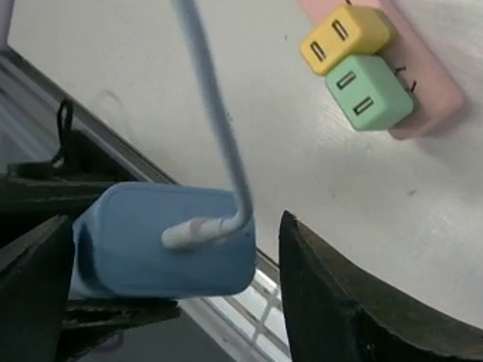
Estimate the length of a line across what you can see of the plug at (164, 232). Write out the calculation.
True size ≈ 2.8 cm
Endpoints: (163, 297), (165, 185)
Size in the image = √((165 − 163)² + (297 − 185)²) = 112 px
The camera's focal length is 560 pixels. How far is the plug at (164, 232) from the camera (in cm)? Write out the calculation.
Distance from the camera = focal length × true size / size in the image = 560 × 2.8 / 112 = 14.0 cm
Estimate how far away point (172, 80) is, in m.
0.522
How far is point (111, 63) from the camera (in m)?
0.584
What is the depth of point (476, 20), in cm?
33.2
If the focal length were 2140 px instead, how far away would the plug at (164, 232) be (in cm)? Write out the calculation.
Distance from the camera = focal length × true size / size in the image = 2140 × 2.8 / 112 = 53.5 cm
